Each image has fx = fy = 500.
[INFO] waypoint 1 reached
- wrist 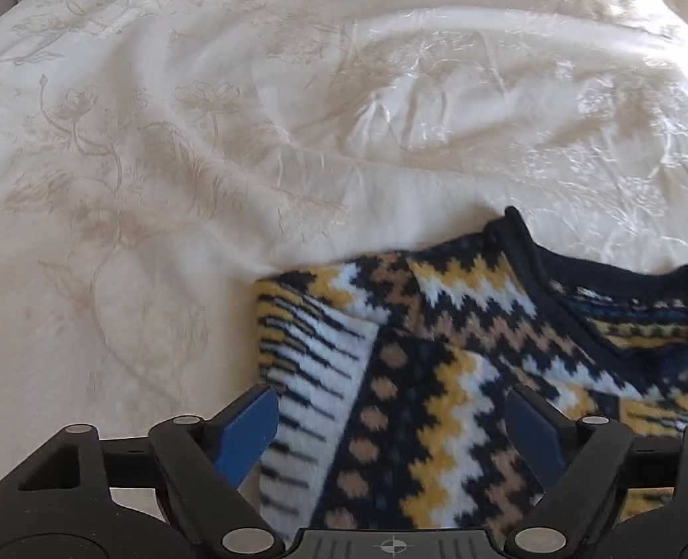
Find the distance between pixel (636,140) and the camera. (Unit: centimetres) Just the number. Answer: 42.9
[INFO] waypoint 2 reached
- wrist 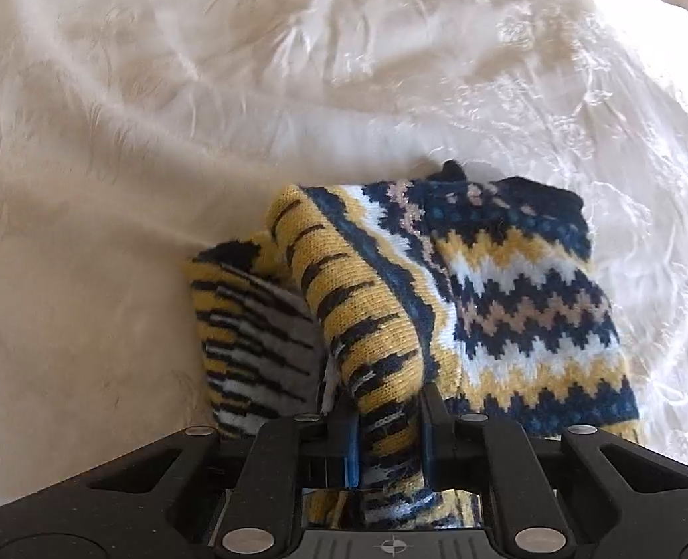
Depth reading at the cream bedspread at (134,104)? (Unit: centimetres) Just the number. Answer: 24.5
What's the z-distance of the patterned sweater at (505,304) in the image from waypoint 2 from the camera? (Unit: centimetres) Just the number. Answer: 22.7
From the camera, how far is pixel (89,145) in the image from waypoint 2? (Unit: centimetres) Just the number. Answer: 22.4
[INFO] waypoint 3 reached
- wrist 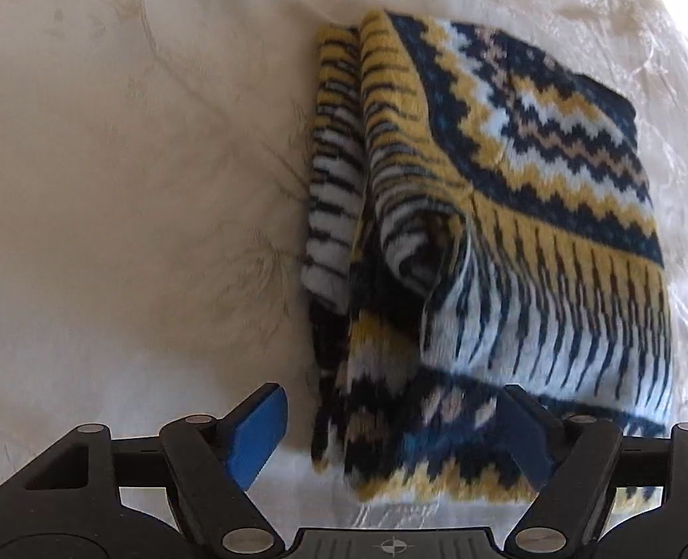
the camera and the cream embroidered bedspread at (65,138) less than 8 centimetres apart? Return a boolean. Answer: false
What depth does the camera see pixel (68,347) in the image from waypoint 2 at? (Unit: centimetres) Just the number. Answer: 18.0
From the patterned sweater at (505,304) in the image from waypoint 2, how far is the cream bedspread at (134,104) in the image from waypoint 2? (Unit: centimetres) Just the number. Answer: 22.3
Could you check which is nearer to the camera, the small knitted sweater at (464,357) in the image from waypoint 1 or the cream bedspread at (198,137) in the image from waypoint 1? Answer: small knitted sweater
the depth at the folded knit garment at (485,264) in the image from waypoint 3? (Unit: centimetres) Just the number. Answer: 16.9
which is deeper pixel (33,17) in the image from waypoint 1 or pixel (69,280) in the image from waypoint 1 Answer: pixel (33,17) in the image from waypoint 1
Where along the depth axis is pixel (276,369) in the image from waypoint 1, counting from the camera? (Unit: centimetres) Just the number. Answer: 22.4
